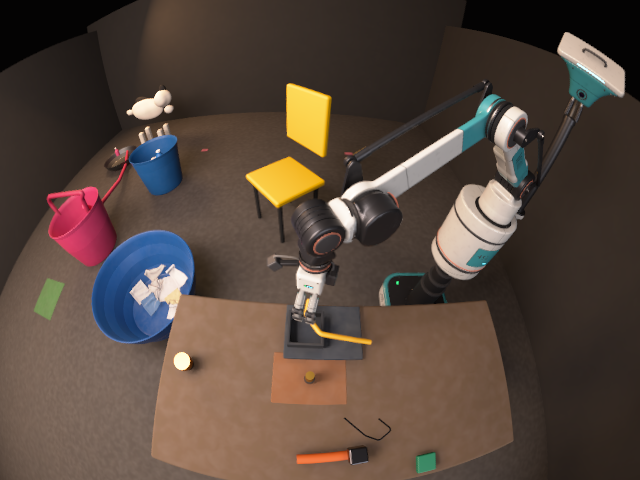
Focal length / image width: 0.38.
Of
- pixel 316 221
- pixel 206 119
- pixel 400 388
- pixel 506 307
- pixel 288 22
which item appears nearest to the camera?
pixel 316 221

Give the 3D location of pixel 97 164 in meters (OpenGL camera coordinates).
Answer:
(-3.872, 1.314, -2.817)

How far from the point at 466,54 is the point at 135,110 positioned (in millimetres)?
4841

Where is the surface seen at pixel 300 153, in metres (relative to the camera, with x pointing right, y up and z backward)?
(-0.245, 1.086, -2.912)

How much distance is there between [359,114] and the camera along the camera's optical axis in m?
3.875

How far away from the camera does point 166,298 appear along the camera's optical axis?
5.072 ft

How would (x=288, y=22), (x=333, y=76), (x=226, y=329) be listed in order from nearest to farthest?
(x=226, y=329) → (x=288, y=22) → (x=333, y=76)

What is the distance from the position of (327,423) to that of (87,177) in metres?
4.606

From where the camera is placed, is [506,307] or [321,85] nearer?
[506,307]

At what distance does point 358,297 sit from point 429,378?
3.565 feet

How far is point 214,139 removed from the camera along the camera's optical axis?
3134mm

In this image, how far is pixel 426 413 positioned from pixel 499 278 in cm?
192.2

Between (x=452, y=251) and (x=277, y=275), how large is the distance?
4.107ft

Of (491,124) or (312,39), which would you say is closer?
(491,124)

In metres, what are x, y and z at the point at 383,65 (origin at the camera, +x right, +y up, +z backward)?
(1.030, 2.830, -3.138)

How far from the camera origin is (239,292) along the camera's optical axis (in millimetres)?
1674

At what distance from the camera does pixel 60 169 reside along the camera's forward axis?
2.246 m

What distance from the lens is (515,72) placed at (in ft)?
4.768

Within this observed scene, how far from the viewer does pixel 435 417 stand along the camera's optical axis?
544 millimetres

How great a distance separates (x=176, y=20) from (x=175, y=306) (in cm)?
432.2

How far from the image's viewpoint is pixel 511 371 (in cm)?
129.5

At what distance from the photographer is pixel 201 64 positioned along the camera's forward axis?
3.007 metres

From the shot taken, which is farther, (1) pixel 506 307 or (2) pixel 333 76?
(2) pixel 333 76
